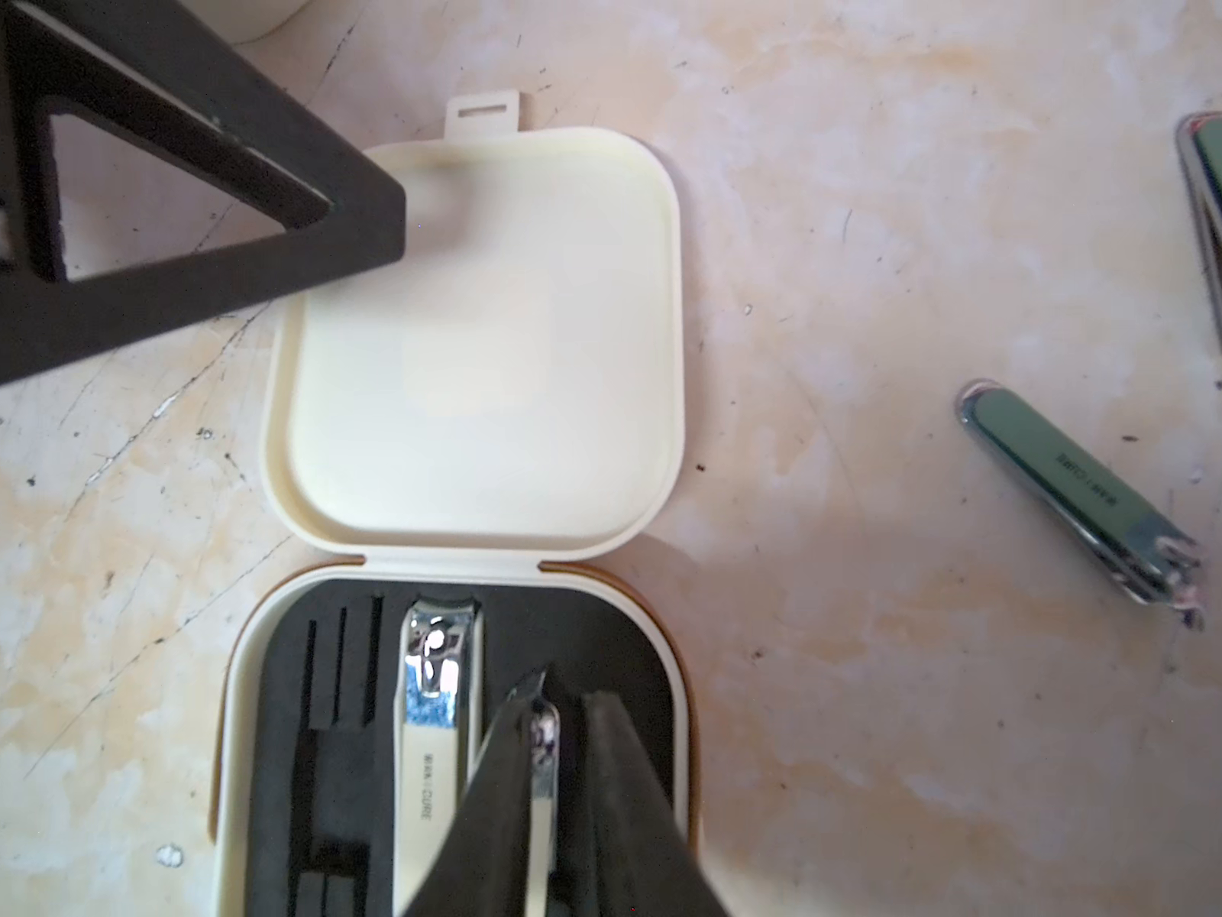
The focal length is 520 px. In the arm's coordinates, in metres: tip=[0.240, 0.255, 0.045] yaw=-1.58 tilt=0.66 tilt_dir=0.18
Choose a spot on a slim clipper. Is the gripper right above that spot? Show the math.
Slim clipper: at (1142, 549)
Where the gripper would land: (567, 709)
Offset right in the picture ≈ 0.125 m
Offset up in the picture ≈ 0.035 m
Picture right, in the arm's axes = (cos(yaw), sin(yaw)) = (cos(-1.58), sin(-1.58)) = (-0.009, -1.000)
Picture up, in the arm's axes = (-sin(yaw), cos(yaw)) = (1.000, -0.009)
Move = offset right × picture right + offset up × picture up = 0.125 × (-0.009, -1.000) + 0.035 × (1.000, -0.009) = (0.034, -0.125) m
New position = tip + move = (0.240, 0.255) + (0.034, -0.125) = (0.274, 0.130) m
Length of the move = √(0.034² + (-0.125)²) = 0.130 m
Lined up (within 0.02 m)? 0.130 ≥ 0.02, so no
